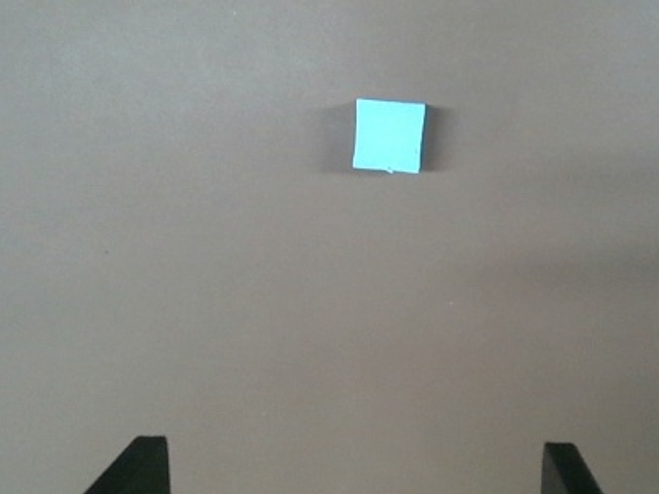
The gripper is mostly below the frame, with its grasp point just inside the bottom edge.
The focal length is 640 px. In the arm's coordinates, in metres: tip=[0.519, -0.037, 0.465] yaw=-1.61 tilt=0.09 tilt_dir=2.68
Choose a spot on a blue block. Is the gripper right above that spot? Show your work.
Blue block: pixel (391, 136)
Going straight down, the gripper lands at: (403, 220)
Error right in the picture ≈ -0.007 m
Error up in the picture ≈ 0.083 m
Picture right, in the arm's axes = (cos(yaw), sin(yaw)) = (cos(-1.61), sin(-1.61)) = (-0.039, -0.999)
Picture up, in the arm's axes = (-sin(yaw), cos(yaw)) = (0.999, -0.039)
Move = error right × picture right + error up × picture up = -0.007 × (-0.039, -0.999) + 0.083 × (0.999, -0.039) = (0.083, 0.004) m
Goal = tip + move = (0.519, -0.037) + (0.083, 0.004) = (0.602, -0.033) m
Length of the move = √(0.083² + 0.004²) = 0.083 m
Lined up (within 0.02 m)? 0.083 ≥ 0.02, so no
